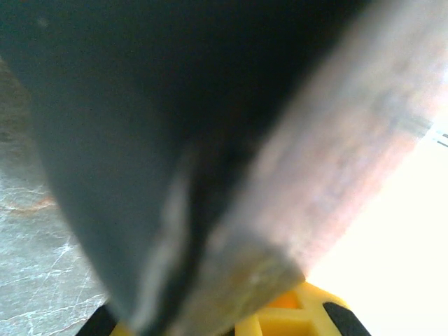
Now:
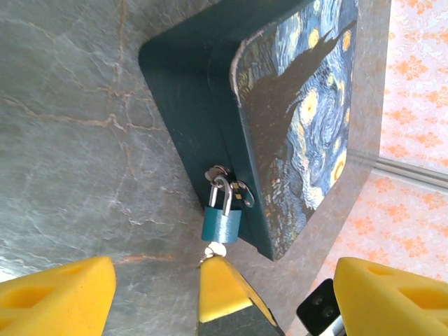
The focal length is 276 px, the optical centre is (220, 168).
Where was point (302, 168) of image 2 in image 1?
out of view
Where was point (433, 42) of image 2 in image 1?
out of view
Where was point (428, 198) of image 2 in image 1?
out of view
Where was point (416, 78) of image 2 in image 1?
out of view
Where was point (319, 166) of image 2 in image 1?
out of view
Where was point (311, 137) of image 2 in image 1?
out of view
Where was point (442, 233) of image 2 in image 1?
out of view
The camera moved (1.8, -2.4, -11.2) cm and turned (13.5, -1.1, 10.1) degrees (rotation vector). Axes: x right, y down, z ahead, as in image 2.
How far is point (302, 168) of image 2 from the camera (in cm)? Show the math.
Same point in image 1: out of view, so can't triangulate
Depth by eye ≈ 19.4 cm
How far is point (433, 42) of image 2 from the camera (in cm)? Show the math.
Same point in image 1: out of view, so can't triangulate
Depth by eye ≈ 48.7 cm
